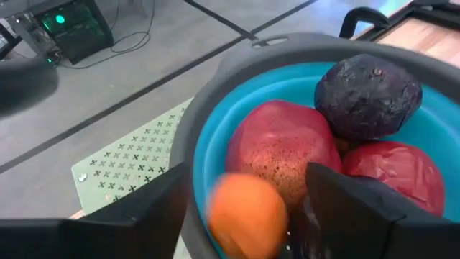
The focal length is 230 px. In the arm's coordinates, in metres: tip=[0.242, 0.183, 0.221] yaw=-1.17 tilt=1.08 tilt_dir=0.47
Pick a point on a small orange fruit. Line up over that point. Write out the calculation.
Small orange fruit: at (246, 207)
Spot straight below the gripper: (255, 187)
Offset right in the picture ≈ -0.005 m
Offset up in the picture ≈ -0.010 m
Picture right, in the arm's axes = (cos(yaw), sin(yaw)) = (cos(-1.17), sin(-1.17)) = (0.390, -0.921)
Picture up, in the arm's axes = (-sin(yaw), cos(yaw)) = (0.921, 0.390)
Move = offset right × picture right + offset up × picture up = -0.005 × (0.390, -0.921) + (-0.010) × (0.921, 0.390) = (-0.011, 0.001) m
New position = tip + move = (0.242, 0.183) + (-0.011, 0.001) = (0.231, 0.184) m
Distance to move = √((-0.011)² + 0.001²) = 0.011 m
Lined up already (within 0.02 m)? 0.011 < 0.02, so yes
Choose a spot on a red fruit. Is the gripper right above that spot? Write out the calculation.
Red fruit: at (392, 162)
Spot straight below the gripper: (255, 187)
Offset right in the picture ≈ 0.085 m
Offset up in the picture ≈ 0.023 m
Picture right, in the arm's axes = (cos(yaw), sin(yaw)) = (cos(-1.17), sin(-1.17)) = (0.390, -0.921)
Picture up, in the arm's axes = (-sin(yaw), cos(yaw)) = (0.921, 0.390)
Move = offset right × picture right + offset up × picture up = 0.085 × (0.390, -0.921) + 0.023 × (0.921, 0.390) = (0.054, -0.069) m
New position = tip + move = (0.242, 0.183) + (0.054, -0.069) = (0.296, 0.114) m
Distance to move = √(0.054² + (-0.069)²) = 0.088 m
Lined up (within 0.02 m)? 0.088 ≥ 0.02, so no
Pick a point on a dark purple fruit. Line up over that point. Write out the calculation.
Dark purple fruit: at (368, 92)
Spot straight below the gripper: (255, 187)
Offset right in the picture ≈ 0.078 m
Offset up in the picture ≈ 0.061 m
Picture right, in the arm's axes = (cos(yaw), sin(yaw)) = (cos(-1.17), sin(-1.17)) = (0.390, -0.921)
Picture up, in the arm's axes = (-sin(yaw), cos(yaw)) = (0.921, 0.390)
Move = offset right × picture right + offset up × picture up = 0.078 × (0.390, -0.921) + 0.061 × (0.921, 0.390) = (0.087, -0.048) m
New position = tip + move = (0.242, 0.183) + (0.087, -0.048) = (0.329, 0.135) m
Distance to move = √(0.087² + (-0.048)²) = 0.099 m
Lined up already (within 0.02 m)? 0.099 ≥ 0.02, so no
